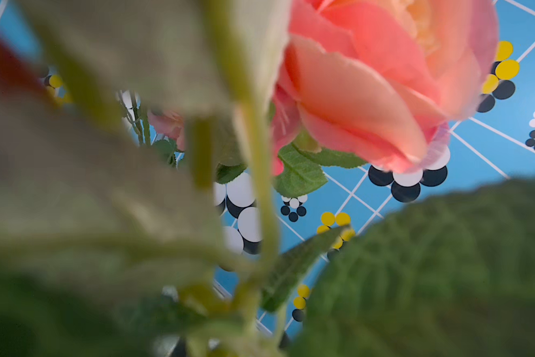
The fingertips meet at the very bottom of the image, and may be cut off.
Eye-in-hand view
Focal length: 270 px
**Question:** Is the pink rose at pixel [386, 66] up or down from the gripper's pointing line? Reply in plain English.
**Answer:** Shift up.

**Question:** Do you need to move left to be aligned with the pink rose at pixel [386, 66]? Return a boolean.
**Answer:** false

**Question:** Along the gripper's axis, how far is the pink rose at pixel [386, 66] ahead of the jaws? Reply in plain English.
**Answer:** 1.0 cm from the fingertips.

